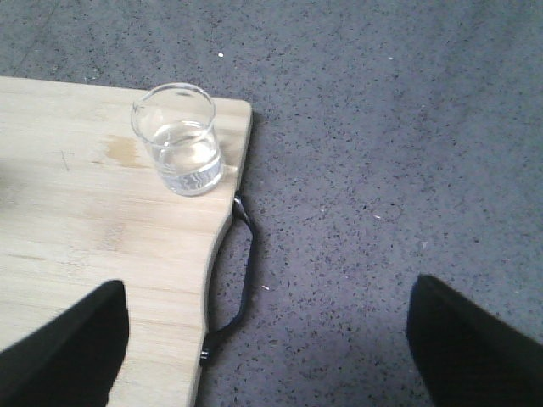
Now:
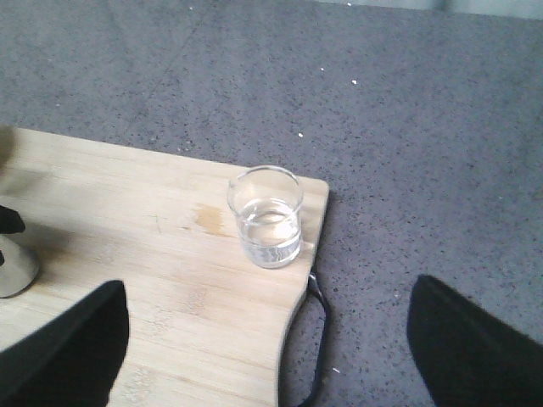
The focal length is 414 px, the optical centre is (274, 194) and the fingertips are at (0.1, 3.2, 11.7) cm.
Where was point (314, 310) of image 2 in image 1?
[241, 233]
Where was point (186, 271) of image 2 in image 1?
[100, 207]
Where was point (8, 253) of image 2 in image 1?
out of view
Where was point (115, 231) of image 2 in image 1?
[17, 172]
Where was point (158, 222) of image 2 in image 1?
[64, 158]
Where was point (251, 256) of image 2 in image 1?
[169, 185]
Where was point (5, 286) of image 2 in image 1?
out of view
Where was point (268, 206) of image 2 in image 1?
[183, 130]
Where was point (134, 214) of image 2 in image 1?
[36, 151]
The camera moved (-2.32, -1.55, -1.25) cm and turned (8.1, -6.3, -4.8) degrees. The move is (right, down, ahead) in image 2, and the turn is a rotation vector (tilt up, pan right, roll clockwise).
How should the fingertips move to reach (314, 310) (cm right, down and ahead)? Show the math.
In image 1: (241, 233)
Lens distortion: small
With the camera's turn undone = (241, 233) rotated by (-8.1, 6.3, 4.8) degrees = (281, 292)
Parallax in x = 281 - 314 = -33 px
Pixels from centre = 281 - 274 = 7 px
Depth = (focal length * move right - pixels from centre * move ahead) / parallax = (414 * (-2.32) - 7 * (-1.25)) / (-33) = (-960.48 - (-8.75)) / (-33) = -951.73 / (-33) = 28.8 cm
Right of the camera = (x - centre x) * depth / focal length = (314 - 274) * 28.8 / 414 = 2.8 cm
Down from the camera = (y - centre y) * depth / focal length = (310 - 194) * 28.8 / 414 = 8.1 cm
From the fingertips = (right, down, depth) - fingertips = (2.8, 8.1, 28.8) - (0.1, 3.2, 11.7) = (2.7, 4.9, 17.1) cm
Between the fingers? no
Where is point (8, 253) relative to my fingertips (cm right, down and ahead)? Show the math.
In image 1: out of view, so can't triangulate
Estimated depth: about 28.3 cm
Right of the camera: about -17.9 cm
Down from the camera: about 4.0 cm
From the fingertips = (right, down, depth) - fingertips = (-17.9, 4.0, 28.3) - (0.1, 3.2, 11.7) = (-18.0, 0.8, 16.6) cm
Between the fingers? no
